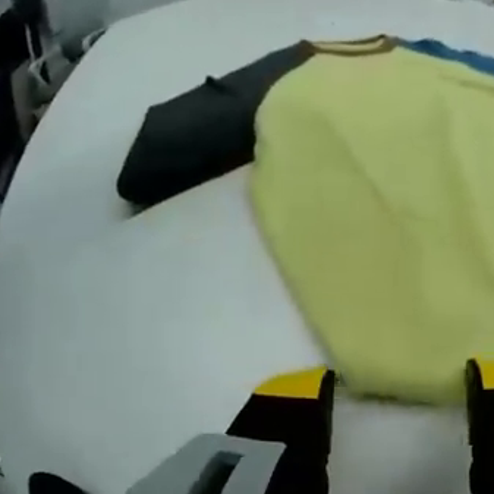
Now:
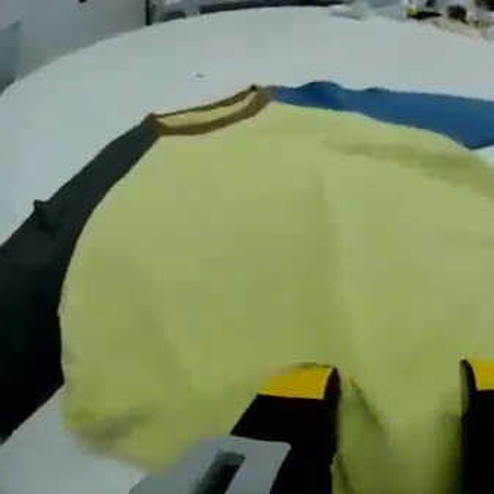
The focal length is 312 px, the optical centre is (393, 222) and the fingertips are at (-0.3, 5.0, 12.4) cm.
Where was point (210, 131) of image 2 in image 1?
[354, 56]
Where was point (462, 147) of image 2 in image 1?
out of view
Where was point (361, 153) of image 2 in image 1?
[468, 87]
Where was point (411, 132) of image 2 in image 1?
out of view
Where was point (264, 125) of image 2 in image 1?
[394, 59]
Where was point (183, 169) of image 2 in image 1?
[337, 76]
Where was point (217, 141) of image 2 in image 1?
[360, 63]
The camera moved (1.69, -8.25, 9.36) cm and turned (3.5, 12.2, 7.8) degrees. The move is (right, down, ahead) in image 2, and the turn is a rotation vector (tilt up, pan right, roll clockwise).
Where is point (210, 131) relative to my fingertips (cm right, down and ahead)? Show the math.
Same point in image 1: (354, 56)
Lens distortion: too large to triangulate
Depth ~ 22.2 cm
Right of the camera ~ -15.4 cm
Down from the camera ~ -7.6 cm
Offset = (right, down, depth) - fingertips = (-15.4, -7.6, 22.2) - (-0.3, 5.0, 12.4) = (-15.1, -12.6, 9.8) cm
Between the fingers? no
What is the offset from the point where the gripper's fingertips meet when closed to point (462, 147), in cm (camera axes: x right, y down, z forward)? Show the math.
Same point in image 1: out of view, so can't triangulate
Depth ~ 27.4 cm
Right of the camera ~ 6.3 cm
Down from the camera ~ -6.8 cm
Offset = (right, down, depth) - fingertips = (6.3, -6.8, 27.4) - (-0.3, 5.0, 12.4) = (6.6, -11.8, 15.0) cm
Between the fingers? no
